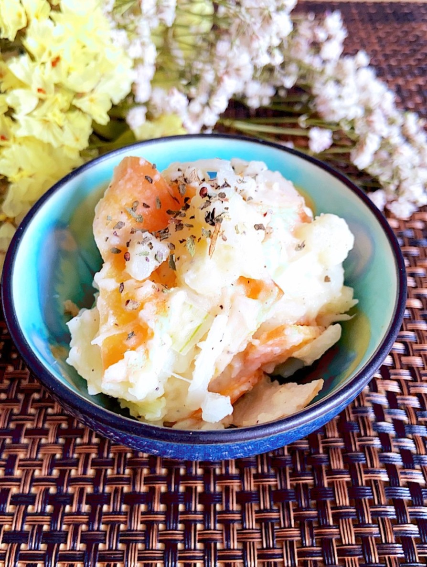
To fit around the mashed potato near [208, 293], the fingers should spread 0.078 m.
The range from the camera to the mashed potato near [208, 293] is 0.211 m.
